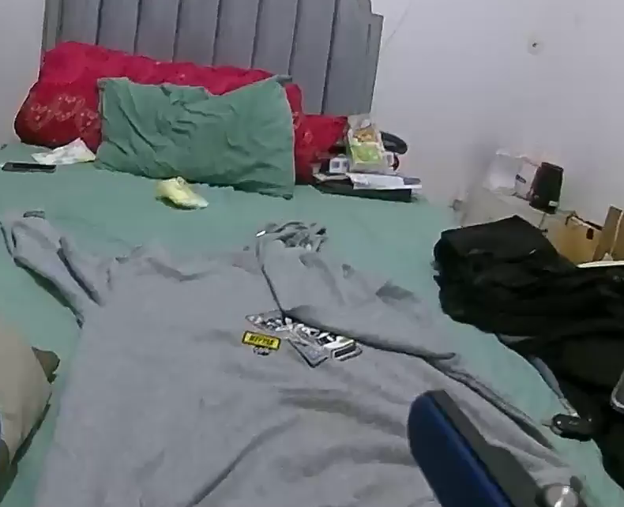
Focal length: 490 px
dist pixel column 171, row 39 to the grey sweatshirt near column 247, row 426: 1.82 metres
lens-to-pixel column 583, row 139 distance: 2.58 metres
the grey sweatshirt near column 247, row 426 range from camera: 0.48 metres
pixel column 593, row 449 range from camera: 0.56 metres
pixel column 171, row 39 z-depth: 1.86 metres
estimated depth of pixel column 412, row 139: 2.34 metres
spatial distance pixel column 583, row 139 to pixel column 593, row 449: 2.56 metres
